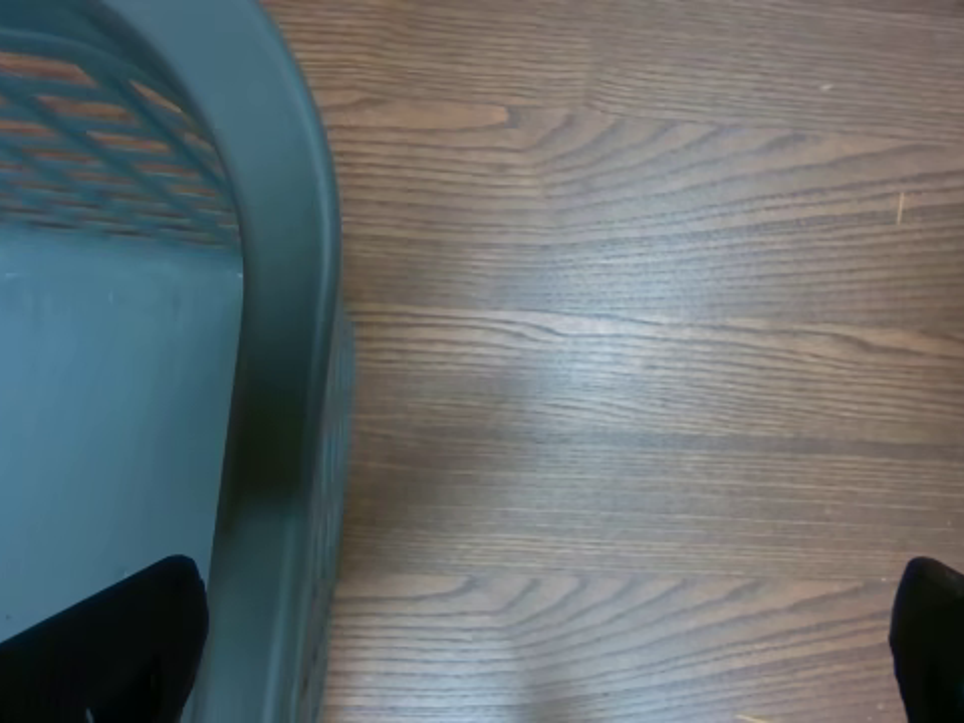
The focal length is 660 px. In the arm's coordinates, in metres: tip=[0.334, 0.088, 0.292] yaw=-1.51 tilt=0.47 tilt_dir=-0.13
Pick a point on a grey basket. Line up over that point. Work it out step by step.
Grey basket: pixel (123, 334)
Spot straight below the gripper: (489, 419)
Offset right in the image: about -0.203 m
Offset up in the image: about 0.048 m
Image right, in the arm's axes = (cos(yaw), sin(yaw)) = (cos(-1.51), sin(-1.51)) = (0.061, -0.998)
Image up, in the arm's axes = (-sin(yaw), cos(yaw)) = (0.998, 0.061)
Move = offset right * image right + offset up * image up = -0.203 * (0.061, -0.998) + 0.048 * (0.998, 0.061) = (0.036, 0.206) m
Target = tip + move = (0.334, 0.088) + (0.036, 0.206) = (0.370, 0.294) m
Length of the move = sqrt(0.036^2 + 0.206^2) = 0.209 m
Lined up before the move (within 0.02 m)? 0.209 >= 0.02, so no
